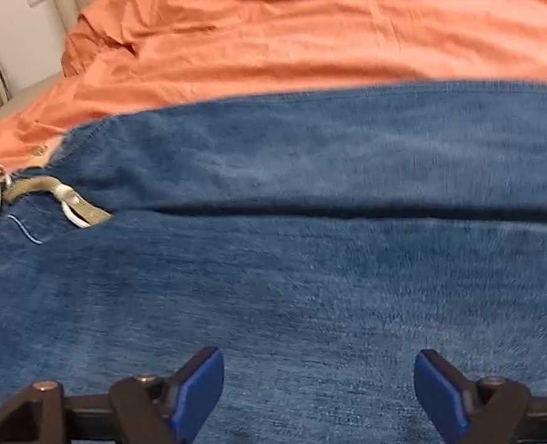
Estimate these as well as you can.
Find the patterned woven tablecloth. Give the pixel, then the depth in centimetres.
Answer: I can't spot any patterned woven tablecloth.
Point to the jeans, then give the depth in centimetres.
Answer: (387, 276), 23.6 centimeters
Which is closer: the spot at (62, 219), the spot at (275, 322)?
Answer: the spot at (275, 322)
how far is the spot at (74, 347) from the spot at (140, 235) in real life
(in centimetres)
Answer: roughly 8.9 centimeters
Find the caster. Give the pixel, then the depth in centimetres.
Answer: This image doesn't seem to have a caster in it.
